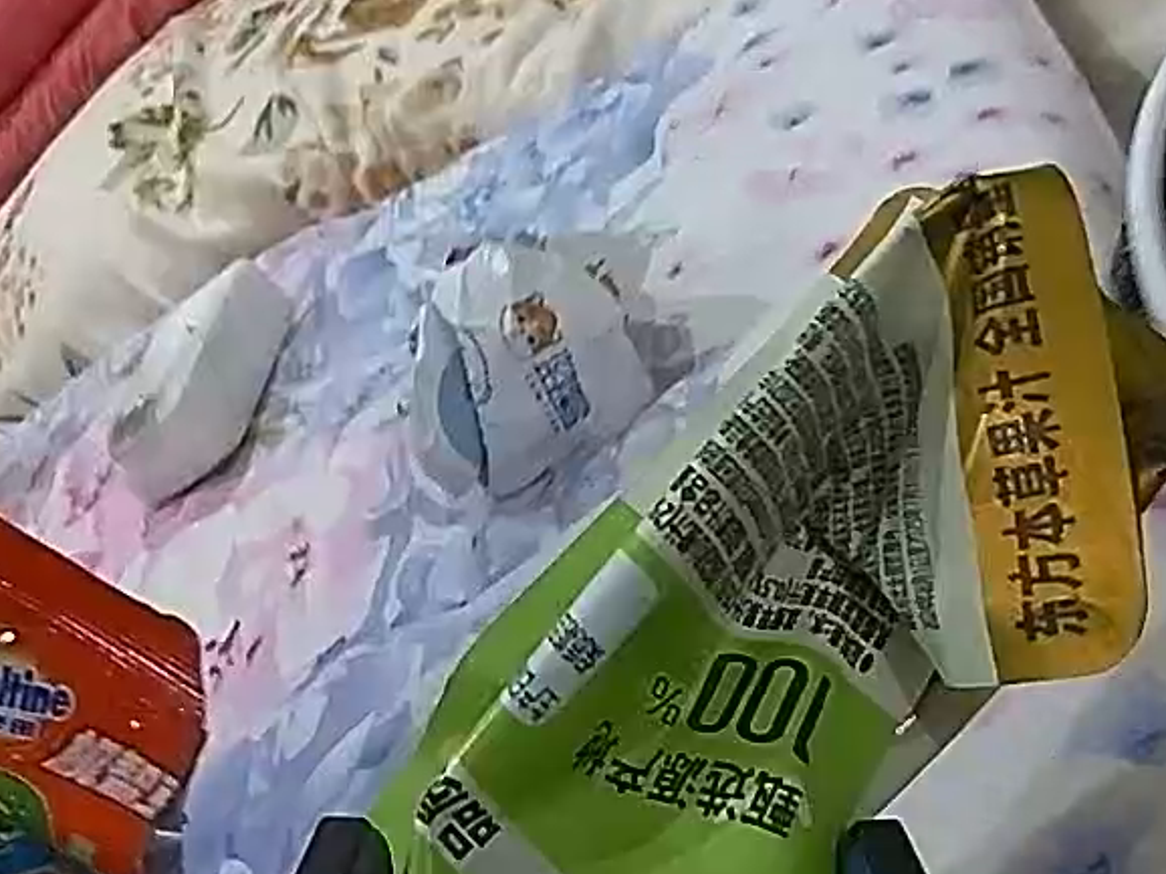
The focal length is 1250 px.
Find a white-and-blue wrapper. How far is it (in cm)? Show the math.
Pixel: (535, 374)
Opposite edges: (520, 238), (542, 481)
Span in the image = √((542 − 520)² + (481 − 238)²) = 244 px
Physical span ≈ 5.5 cm
Distance = focal length × physical span / span in the image = 1250 × 5.5 / 244 = 28.2 cm
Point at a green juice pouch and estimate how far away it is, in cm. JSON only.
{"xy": [735, 677], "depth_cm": 11.7}
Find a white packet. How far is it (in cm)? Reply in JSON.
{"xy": [208, 374], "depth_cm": 38.4}
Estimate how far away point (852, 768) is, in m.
0.12
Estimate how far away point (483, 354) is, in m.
0.26
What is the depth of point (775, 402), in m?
0.12
